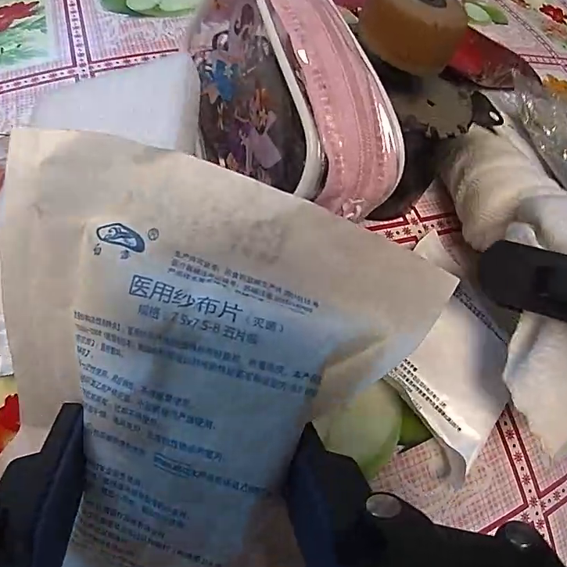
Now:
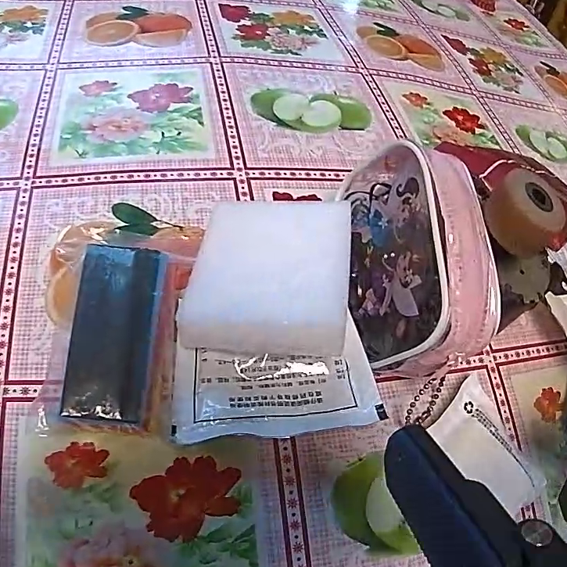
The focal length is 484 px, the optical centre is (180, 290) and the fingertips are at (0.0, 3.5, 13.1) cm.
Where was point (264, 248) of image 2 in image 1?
[78, 125]
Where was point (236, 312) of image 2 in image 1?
[43, 201]
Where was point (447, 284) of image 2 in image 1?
[309, 109]
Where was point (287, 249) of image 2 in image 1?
[104, 119]
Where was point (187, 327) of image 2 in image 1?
out of view
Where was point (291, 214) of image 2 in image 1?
[112, 82]
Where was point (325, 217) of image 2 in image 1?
[157, 79]
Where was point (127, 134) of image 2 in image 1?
out of view
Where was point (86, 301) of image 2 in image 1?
out of view
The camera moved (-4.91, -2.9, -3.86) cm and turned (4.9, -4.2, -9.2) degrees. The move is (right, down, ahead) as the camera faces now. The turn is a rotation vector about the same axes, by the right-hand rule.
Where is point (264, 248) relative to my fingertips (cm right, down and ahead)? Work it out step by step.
Same point in image 1: (78, 125)
Lens distortion: small
Corrected for the turn = (78, 125) rotated by (-4.9, 4.2, 9.2) degrees = (140, 161)
Parallax in x = 140 - 264 = -124 px
Pixels from centre = 140 - 180 = -40 px
Depth = (focal length · move right - pixels from centre · move ahead) / parallax = (484 · (-4.91) - (-40) · (-3.86)) / (-124) = (-2376.44 - 154.4) / (-124) = -2530.84 / (-124) = 20.4 cm
Right of the camera = (x - centre x) · depth / focal length = (264 - 180) · 20.4 / 484 = 3.5 cm
Down from the camera = (y - centre y) · depth / focal length = (248 - 290) · 20.4 / 484 = -1.8 cm
From the fingertips = (right, down, depth) - fingertips = (3.5, -1.8, 20.4) - (0.0, 3.5, 13.1) = (3.5, -5.3, 7.3) cm
Is that point where the fingertips would close? no
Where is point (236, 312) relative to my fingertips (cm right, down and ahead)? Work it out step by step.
Same point in image 1: (43, 201)
Lens distortion: small
Corrected for the turn = (43, 201) rotated by (-4.9, 4.2, 9.2) degrees = (94, 227)
Parallax in x = 94 - 236 = -142 px
Pixels from centre = 94 - 180 = -86 px
Depth = (focal length · move right - pixels from centre · move ahead) / parallax = (484 · (-4.91) - (-86) · (-3.86)) / (-142) = (-2376.44 - 331.96) / (-142) = -2708.4 / (-142) = 19.1 cm
Right of the camera = (x - centre x) · depth / focal length = (236 - 180) · 19.1 / 484 = 2.2 cm
Down from the camera = (y - centre y) · depth / focal length = (312 - 290) · 19.1 / 484 = 0.9 cm
From the fingertips = (right, down, depth) - fingertips = (2.2, 0.9, 19.1) - (0.0, 3.5, 13.1) = (2.2, -2.6, 6.0) cm
Is that point where the fingertips would close? no
